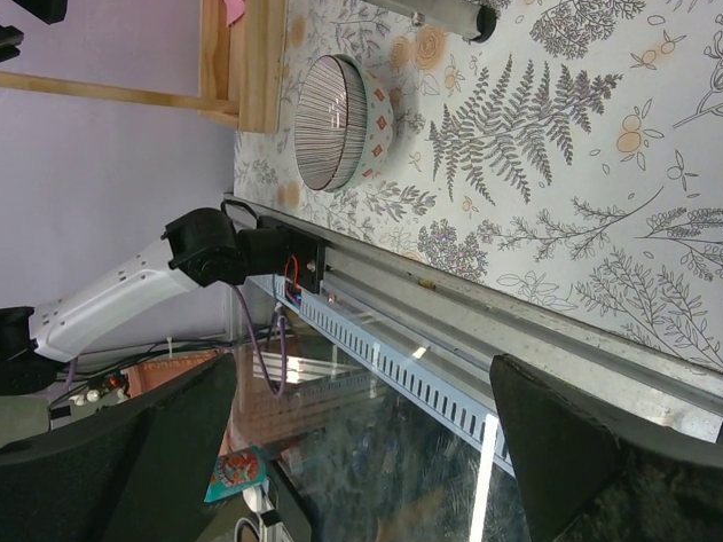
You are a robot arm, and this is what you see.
Is the point at <382, 238> set back farther from the camera than the point at <464, 436>?
(A) Yes
(B) No
(A) Yes
the camera and the point at <374, 382> more than 68cm apart?
(A) Yes
(B) No
(B) No
So how far away from us is the point at <498, 245> in this picture?
(A) 158.5cm
(B) 55.4cm
(C) 32.8cm
(D) 93.7cm
(C) 32.8cm
Tell me the distance between the point at <498, 245> and the point at <573, 177>.
(A) 7.3cm
(B) 17.8cm
(C) 11.4cm
(A) 7.3cm
